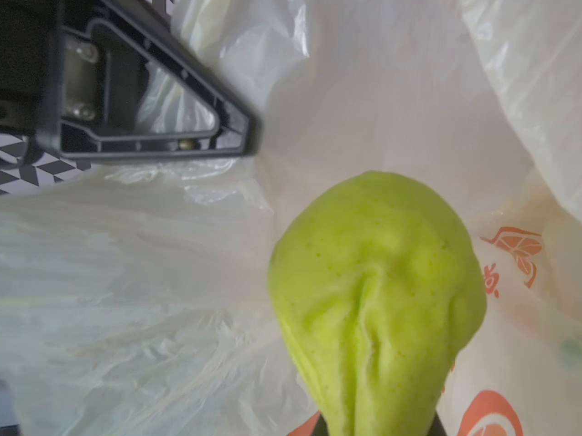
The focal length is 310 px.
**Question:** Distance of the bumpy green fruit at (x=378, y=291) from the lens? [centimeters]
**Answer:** About 6.6 centimeters

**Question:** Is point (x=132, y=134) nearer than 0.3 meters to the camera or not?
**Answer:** Yes

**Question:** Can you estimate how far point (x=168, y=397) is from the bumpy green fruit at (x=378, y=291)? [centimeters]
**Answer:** About 13.0 centimeters

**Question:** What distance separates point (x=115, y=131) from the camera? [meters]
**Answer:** About 0.144 meters

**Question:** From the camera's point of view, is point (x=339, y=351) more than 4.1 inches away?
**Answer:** No

